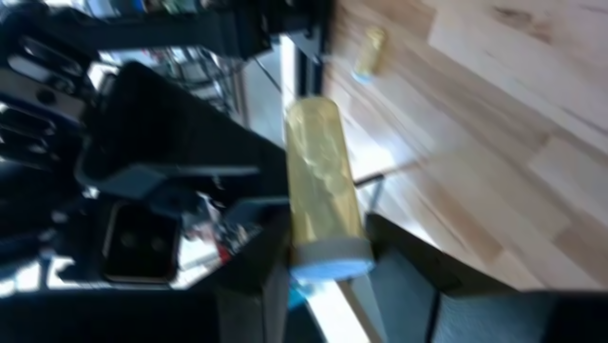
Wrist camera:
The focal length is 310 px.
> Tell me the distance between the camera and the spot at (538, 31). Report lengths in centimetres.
About 21.3 centimetres
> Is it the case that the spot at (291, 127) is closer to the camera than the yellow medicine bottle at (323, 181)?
No
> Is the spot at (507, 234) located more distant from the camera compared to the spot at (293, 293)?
No
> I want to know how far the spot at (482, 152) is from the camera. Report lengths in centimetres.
About 28.7 centimetres
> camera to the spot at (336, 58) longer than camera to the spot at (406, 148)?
Yes
